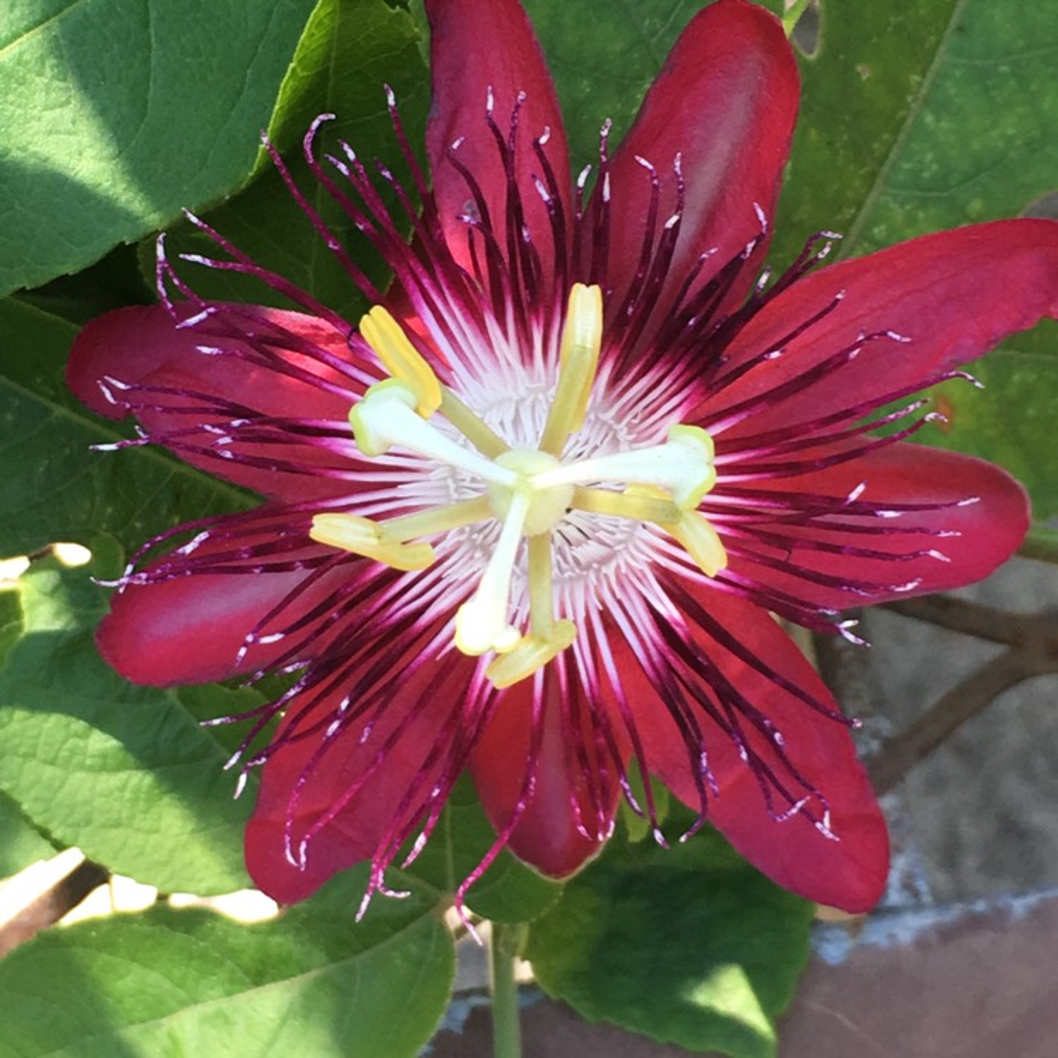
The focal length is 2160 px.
[request] Kindly provide the distance between the surface at (167, 323) and the red petal at (803, 746). Report lengths in centimeters.
[reply] 7.7
[request] How far does the surface at (581, 258) lie from the point of view of this shot? Report lengths in centimeters.
[reply] 21.5
[request] From the camera, how far is the red petal at (803, 746)? Report lengths in centimeters.
[reply] 21.7
